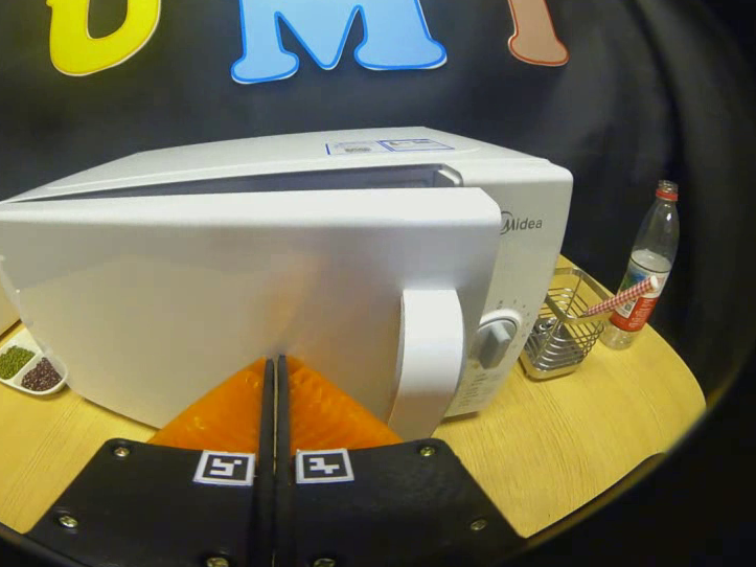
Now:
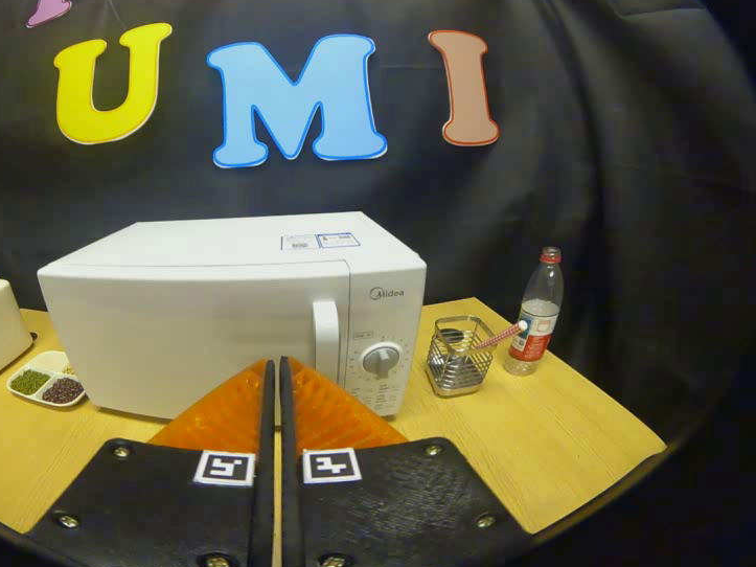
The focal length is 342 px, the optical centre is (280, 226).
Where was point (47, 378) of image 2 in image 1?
[29, 358]
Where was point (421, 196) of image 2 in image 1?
[491, 120]
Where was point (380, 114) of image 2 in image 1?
[433, 20]
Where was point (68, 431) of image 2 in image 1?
[51, 422]
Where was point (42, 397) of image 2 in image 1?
[22, 381]
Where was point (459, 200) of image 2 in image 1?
[533, 128]
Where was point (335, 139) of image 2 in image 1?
[381, 46]
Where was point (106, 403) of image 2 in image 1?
[87, 394]
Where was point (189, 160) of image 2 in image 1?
[203, 80]
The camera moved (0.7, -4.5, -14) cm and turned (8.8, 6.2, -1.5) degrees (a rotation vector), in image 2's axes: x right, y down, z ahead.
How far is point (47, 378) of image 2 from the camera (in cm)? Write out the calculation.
In image 1: (29, 358)
Lens distortion: too large to triangulate
Depth ≈ 40.8 cm
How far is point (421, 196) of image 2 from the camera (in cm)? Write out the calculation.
In image 1: (491, 120)
Lens distortion: too large to triangulate
Depth ≈ 66.5 cm
